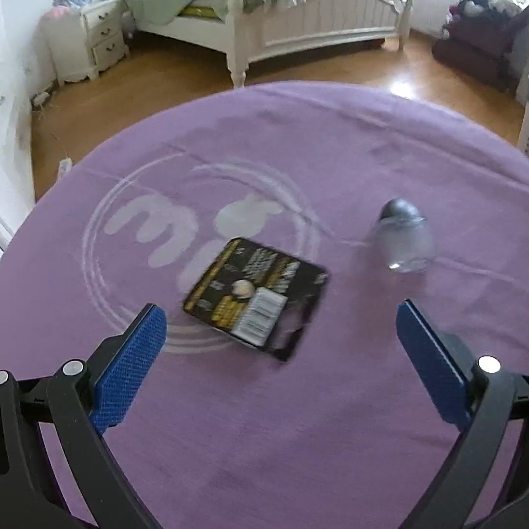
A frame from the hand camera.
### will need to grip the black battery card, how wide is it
2.5 inches

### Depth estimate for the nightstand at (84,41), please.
62.1 inches

